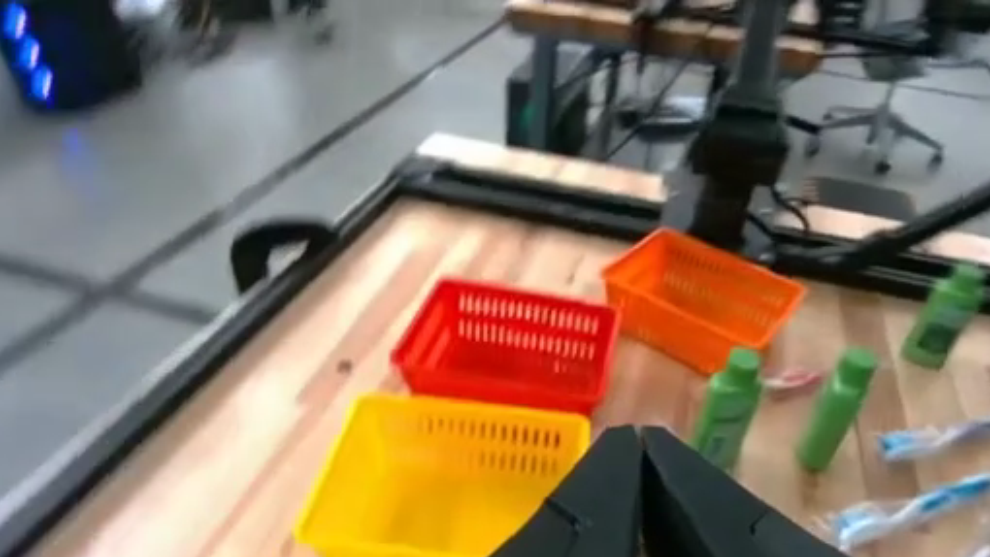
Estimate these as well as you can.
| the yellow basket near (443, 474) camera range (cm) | 42.9 |
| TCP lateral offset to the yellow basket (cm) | left 10.3 |
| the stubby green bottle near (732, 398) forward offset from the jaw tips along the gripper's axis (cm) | 28.6 |
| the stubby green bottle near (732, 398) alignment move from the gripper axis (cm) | right 9.1, down 11.3 |
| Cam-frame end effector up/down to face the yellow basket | down |
